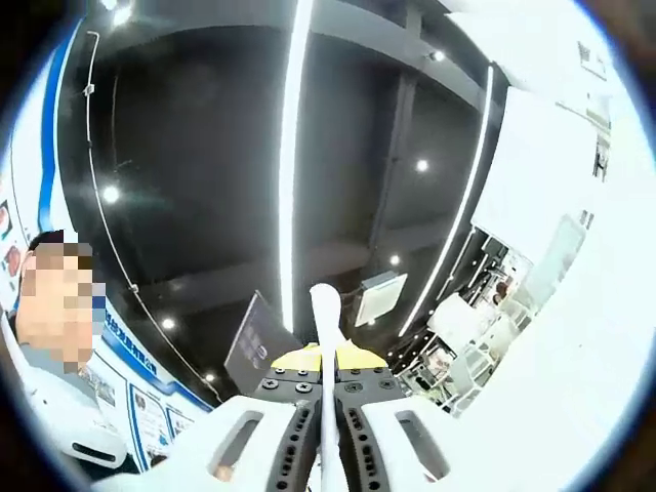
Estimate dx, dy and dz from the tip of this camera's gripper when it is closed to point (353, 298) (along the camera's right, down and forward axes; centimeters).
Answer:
(40.1, 77.9, 341.4)

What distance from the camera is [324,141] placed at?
2004 mm

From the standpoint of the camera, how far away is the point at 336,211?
8.269 feet

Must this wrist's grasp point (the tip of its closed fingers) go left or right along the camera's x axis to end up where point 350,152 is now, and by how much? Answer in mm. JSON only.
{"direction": "right", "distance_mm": 224}

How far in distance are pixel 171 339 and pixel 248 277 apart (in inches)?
60.48

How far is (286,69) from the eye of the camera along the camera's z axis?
1416 mm

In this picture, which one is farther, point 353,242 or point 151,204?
point 353,242

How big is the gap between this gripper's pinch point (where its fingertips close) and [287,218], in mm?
2008

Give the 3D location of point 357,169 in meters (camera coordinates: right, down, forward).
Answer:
(0.328, -0.907, 2.339)

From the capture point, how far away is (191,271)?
6.575 ft

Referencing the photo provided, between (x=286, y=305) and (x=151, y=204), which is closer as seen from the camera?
(x=151, y=204)

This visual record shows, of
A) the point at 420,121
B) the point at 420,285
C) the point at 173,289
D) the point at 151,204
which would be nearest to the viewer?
the point at 151,204

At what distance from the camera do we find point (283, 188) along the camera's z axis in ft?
6.231

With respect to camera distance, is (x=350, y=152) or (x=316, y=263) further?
(x=316, y=263)

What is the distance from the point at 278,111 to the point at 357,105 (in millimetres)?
855

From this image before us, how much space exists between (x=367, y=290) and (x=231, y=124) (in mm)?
2789

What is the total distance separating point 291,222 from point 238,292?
1131mm

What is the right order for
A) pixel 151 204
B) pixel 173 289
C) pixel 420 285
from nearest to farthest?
pixel 151 204, pixel 173 289, pixel 420 285

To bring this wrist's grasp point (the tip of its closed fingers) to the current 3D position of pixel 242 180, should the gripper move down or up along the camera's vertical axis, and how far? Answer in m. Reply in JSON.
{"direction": "up", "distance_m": 0.693}

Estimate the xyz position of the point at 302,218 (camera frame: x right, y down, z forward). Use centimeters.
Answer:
(-28.2, -33.3, 235.9)

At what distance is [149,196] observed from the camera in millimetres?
1430

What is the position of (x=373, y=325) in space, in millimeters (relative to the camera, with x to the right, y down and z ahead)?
(960, 1628, 4332)

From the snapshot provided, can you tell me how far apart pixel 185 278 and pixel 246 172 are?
4.391ft

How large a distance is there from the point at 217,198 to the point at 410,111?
2.467 metres

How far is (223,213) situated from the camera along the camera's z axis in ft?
6.268

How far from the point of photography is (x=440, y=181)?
307.9cm

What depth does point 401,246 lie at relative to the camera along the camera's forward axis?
343.1 cm
